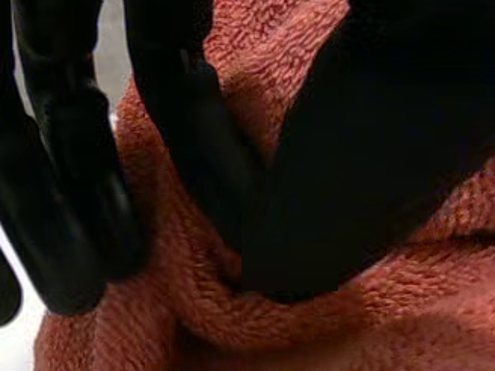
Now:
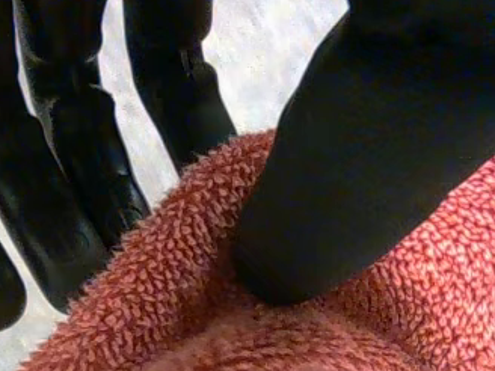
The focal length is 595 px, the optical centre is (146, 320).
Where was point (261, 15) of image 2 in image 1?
out of view
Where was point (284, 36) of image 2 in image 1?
out of view
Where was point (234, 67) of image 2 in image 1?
out of view
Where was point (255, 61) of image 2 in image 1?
out of view
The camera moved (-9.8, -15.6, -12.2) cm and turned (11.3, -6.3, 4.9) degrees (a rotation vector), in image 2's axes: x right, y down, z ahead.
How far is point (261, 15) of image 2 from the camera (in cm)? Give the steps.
Same point in image 1: out of view, so can't triangulate
Depth ≈ 77.6 cm
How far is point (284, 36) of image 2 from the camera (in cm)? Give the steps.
Same point in image 1: out of view, so can't triangulate
Depth ≈ 79.0 cm
